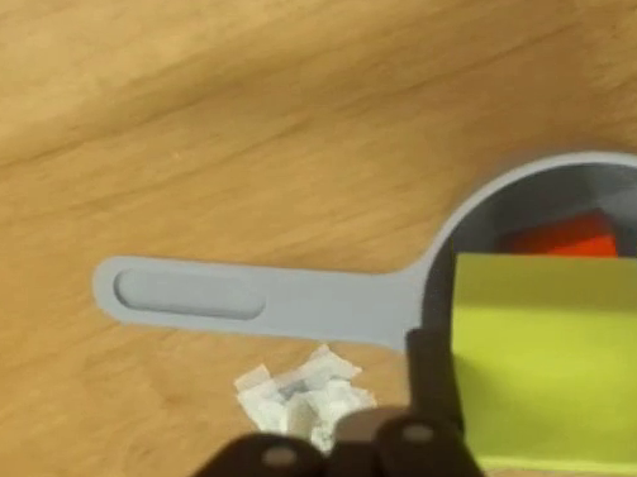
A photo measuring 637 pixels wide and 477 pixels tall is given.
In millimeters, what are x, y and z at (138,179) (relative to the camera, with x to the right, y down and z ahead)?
(-56, -18, 296)

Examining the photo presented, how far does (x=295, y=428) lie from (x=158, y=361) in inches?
2.01

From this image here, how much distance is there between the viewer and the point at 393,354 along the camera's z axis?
0.987 ft

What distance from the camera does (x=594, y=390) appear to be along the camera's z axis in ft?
0.49

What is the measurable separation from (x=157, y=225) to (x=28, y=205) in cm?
4.2

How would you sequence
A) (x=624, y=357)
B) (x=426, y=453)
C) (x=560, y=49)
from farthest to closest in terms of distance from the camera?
(x=560, y=49), (x=624, y=357), (x=426, y=453)

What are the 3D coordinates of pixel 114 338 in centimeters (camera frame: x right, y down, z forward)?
(-6.8, 3.4, 31.4)

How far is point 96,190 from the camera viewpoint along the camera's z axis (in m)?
0.30

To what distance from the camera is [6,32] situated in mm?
289

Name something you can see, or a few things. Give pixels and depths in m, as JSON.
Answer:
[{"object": "yellow-green cube", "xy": [556, 367], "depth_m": 0.152}]

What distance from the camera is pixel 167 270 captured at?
24.2 centimetres

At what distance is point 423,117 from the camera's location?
0.28m

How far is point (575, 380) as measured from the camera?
5.94 inches

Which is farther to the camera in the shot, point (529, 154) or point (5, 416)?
point (5, 416)

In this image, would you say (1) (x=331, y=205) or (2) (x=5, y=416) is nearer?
(1) (x=331, y=205)

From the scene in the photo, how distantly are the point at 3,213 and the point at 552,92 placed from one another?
6.96 inches

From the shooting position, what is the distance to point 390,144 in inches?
11.06

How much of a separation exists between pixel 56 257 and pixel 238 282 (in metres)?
0.10
